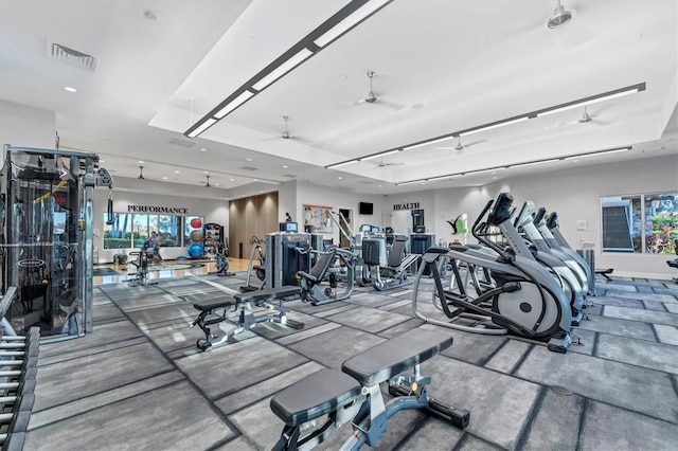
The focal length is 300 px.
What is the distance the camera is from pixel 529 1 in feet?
10.3

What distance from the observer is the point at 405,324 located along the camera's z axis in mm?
3898

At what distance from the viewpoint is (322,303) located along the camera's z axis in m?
4.98

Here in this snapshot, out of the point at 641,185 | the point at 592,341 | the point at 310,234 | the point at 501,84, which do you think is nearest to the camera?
the point at 592,341

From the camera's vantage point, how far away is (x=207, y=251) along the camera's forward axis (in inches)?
569

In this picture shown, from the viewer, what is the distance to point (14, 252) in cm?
335

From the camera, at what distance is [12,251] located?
10.9 ft

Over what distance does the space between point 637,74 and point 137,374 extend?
754cm

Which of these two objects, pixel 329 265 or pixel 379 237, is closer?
pixel 329 265

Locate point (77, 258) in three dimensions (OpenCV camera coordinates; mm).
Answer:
(-3135, 401, 3572)

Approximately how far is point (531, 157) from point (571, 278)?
18.8 ft

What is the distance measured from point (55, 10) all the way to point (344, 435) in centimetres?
429

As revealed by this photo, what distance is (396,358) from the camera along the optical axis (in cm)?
161

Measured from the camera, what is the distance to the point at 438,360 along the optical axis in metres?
2.79

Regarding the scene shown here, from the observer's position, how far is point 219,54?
3.96m

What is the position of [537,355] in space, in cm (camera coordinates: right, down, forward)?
(195, 128, 293)

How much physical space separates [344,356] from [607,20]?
4.76 m

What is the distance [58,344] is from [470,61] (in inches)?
246

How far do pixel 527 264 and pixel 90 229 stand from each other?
5.11 meters

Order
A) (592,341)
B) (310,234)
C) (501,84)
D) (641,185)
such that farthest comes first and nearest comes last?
(641,185) > (310,234) > (501,84) > (592,341)

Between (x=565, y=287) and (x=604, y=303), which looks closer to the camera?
(x=565, y=287)

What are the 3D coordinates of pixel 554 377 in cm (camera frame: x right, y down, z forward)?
(180, 127, 248)

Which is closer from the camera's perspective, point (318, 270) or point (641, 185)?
point (318, 270)
